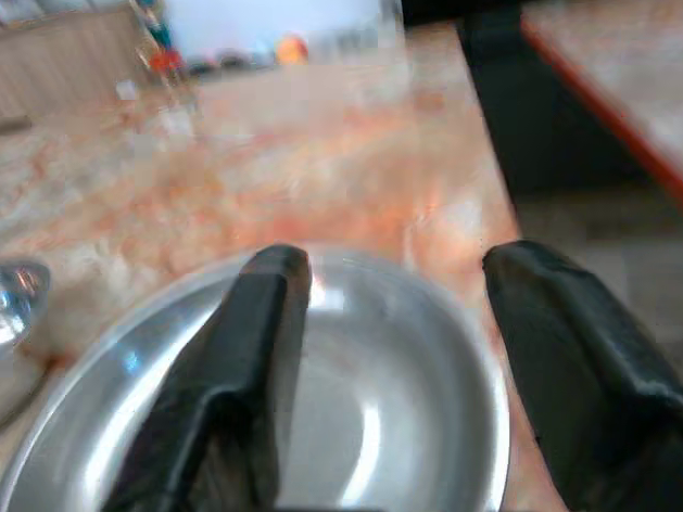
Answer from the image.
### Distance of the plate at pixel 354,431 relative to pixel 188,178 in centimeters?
40.5 cm

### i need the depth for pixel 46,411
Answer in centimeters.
19.5 cm

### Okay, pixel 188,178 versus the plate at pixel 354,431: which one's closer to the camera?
the plate at pixel 354,431

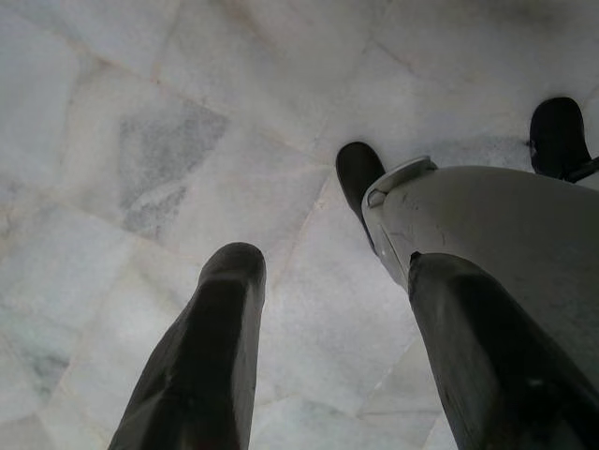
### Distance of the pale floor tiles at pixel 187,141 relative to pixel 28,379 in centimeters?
58.3 cm

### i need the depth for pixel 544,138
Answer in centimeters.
55.6 cm

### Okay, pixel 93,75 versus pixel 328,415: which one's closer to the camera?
pixel 93,75

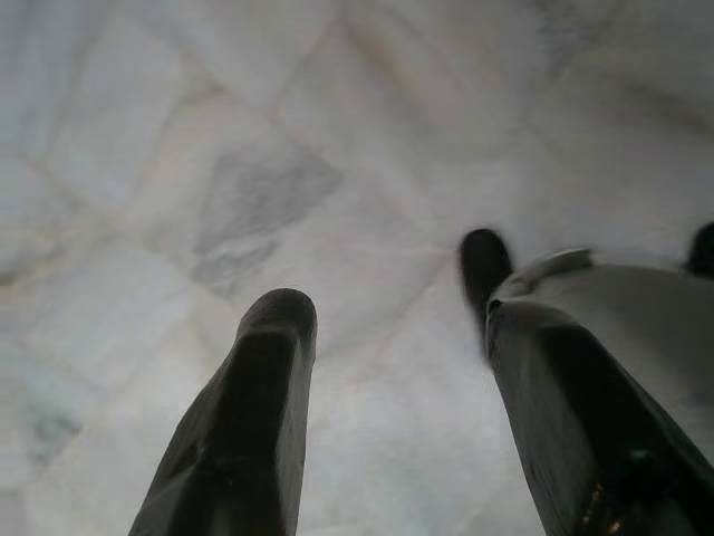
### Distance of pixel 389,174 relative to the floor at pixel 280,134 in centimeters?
16.0 cm

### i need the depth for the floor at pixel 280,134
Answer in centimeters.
61.5 cm

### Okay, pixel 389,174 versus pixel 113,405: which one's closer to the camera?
pixel 389,174

